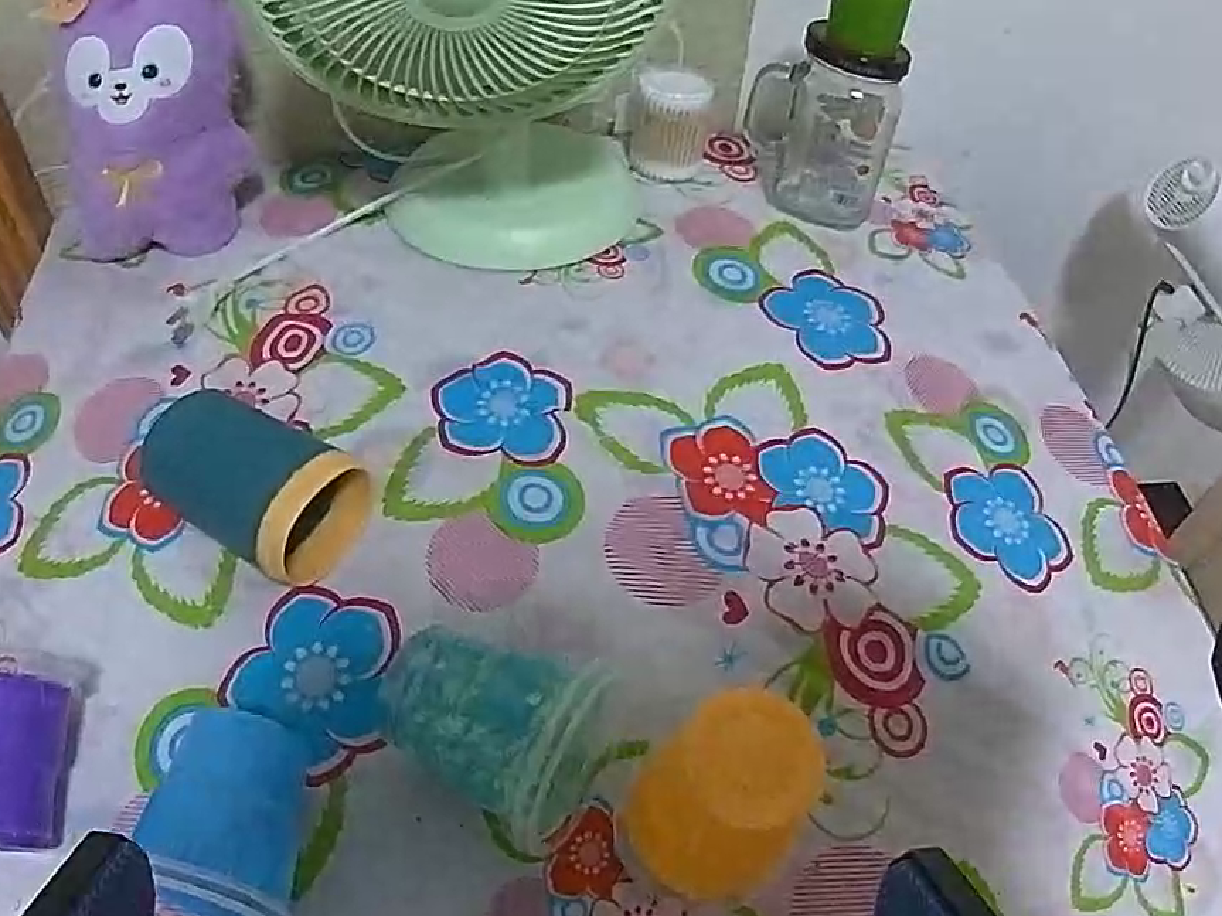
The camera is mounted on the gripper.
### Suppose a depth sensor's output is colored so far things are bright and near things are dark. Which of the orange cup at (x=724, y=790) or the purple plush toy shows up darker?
the orange cup

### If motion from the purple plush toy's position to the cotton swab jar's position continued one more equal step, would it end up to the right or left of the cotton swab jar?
right

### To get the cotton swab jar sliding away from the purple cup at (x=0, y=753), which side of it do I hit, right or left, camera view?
left

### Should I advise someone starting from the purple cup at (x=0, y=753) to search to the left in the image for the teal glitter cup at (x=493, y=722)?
no

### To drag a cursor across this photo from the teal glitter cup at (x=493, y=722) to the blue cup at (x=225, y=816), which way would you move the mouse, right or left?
left

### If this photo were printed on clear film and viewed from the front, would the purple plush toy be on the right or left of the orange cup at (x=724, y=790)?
left

